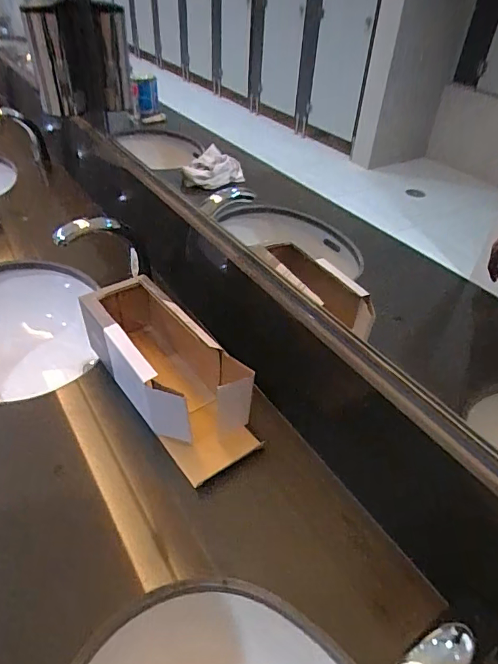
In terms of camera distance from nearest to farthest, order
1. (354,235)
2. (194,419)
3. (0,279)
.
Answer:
(194,419)
(0,279)
(354,235)

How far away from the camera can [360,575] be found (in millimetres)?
571

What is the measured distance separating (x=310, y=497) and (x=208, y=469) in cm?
14.8

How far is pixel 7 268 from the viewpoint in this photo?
1.013 metres

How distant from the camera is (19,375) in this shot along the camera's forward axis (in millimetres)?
1023

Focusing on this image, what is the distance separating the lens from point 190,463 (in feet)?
2.141

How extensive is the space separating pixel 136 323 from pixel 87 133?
60.1 centimetres

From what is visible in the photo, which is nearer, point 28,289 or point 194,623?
point 194,623

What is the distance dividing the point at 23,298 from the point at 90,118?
1.522 feet

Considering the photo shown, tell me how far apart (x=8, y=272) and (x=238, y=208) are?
62.2 centimetres

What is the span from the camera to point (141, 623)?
0.584m

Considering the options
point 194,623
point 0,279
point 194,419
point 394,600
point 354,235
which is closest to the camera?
point 394,600

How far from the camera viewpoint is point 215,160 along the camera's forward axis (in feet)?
5.026

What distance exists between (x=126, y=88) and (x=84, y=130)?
226 mm

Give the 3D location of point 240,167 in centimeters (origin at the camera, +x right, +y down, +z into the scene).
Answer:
(-2.9, -53.0, 147.6)

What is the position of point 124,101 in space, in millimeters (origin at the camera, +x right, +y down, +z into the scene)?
(-280, -521, 1031)

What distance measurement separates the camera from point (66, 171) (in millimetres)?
1331

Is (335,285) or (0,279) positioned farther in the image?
(0,279)

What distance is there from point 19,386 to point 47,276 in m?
0.254

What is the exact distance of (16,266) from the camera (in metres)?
1.026

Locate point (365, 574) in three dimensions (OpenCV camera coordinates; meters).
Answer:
(0.146, 0.303, 0.569)

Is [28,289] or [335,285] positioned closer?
[335,285]

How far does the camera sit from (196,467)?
2.119ft
